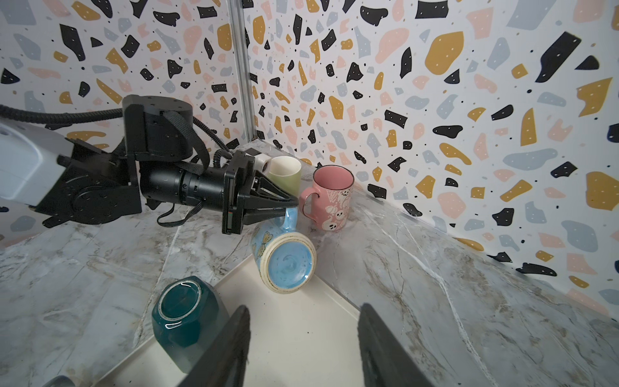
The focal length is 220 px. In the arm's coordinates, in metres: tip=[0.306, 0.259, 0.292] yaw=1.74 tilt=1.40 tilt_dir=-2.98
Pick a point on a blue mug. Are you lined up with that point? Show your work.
Blue mug: pixel (284, 258)
Going straight down, the gripper lands: below the image
Gap right in the image ≈ -0.021 m
Gap up in the image ≈ 0.140 m
Image right, in the arm's axes = (cos(yaw), sin(yaw)) = (cos(1.74), sin(1.74)) = (-0.168, 0.986)
Image up, in the arm's axes = (-sin(yaw), cos(yaw)) = (-0.986, -0.168)
Move = gap right × image right + gap up × image up = -0.021 × (-0.168, 0.986) + 0.140 × (-0.986, -0.168) = (-0.135, -0.044) m
Goal = tip + move = (0.306, 0.259) + (-0.135, -0.044) = (0.171, 0.215) m
Distance to move = √((-0.135)² + (-0.044)²) = 0.142 m
Lined up (within 0.02 m)? 0.142 ≥ 0.02, so no
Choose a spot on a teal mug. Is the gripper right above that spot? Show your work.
Teal mug: pixel (184, 318)
Going straight down, the gripper lands: below the image
Gap right in the image ≈ -0.131 m
Gap up in the image ≈ 0.073 m
Image right, in the arm's axes = (cos(yaw), sin(yaw)) = (cos(1.74), sin(1.74)) = (-0.168, 0.986)
Image up, in the arm's axes = (-sin(yaw), cos(yaw)) = (-0.986, -0.168)
Move = gap right × image right + gap up × image up = -0.131 × (-0.168, 0.986) + 0.073 × (-0.986, -0.168) = (-0.050, -0.141) m
Goal = tip + move = (0.306, 0.259) + (-0.050, -0.141) = (0.256, 0.118) m
Distance to move = √((-0.050)² + (-0.141)²) = 0.150 m
Lined up (within 0.02 m)? 0.150 ≥ 0.02, so no
